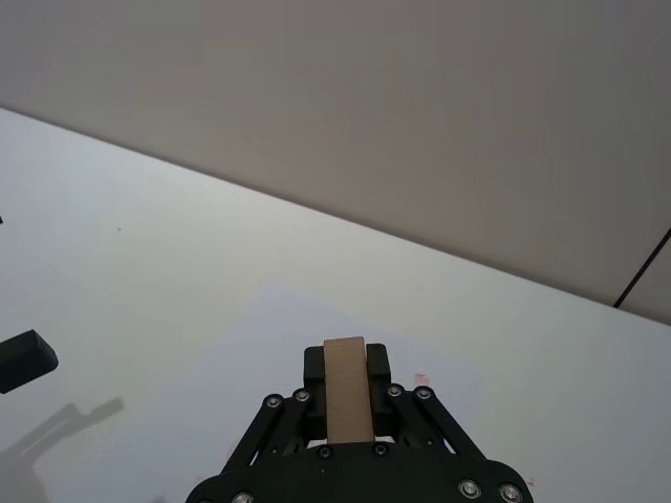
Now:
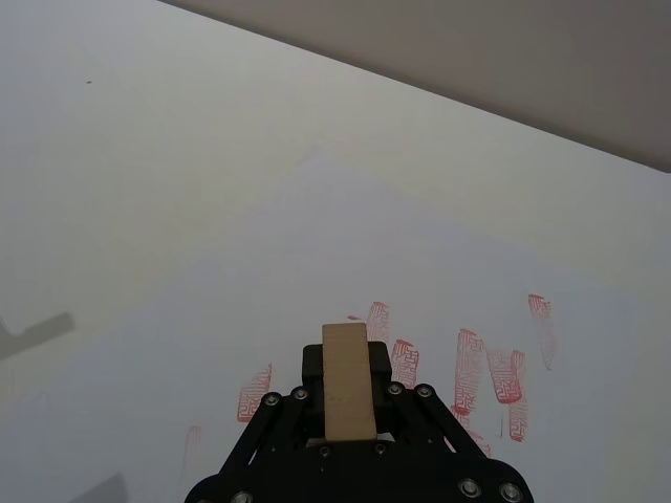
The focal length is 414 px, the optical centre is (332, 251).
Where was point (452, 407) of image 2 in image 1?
hidden
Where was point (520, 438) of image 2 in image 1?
hidden
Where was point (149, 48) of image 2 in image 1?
[158, 207]
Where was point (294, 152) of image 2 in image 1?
[264, 283]
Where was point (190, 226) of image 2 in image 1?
[194, 341]
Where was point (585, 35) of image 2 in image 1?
[449, 201]
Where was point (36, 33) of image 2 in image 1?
[76, 199]
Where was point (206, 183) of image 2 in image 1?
[203, 309]
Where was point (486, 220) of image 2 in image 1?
[394, 325]
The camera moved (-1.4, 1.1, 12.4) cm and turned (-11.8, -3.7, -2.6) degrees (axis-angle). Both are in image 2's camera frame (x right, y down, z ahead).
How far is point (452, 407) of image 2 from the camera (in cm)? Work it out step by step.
Same point in image 1: hidden, so can't triangulate
Depth ≈ 18.1 cm
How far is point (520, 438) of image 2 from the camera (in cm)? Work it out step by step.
Same point in image 1: hidden, so can't triangulate
Depth ≈ 17.4 cm
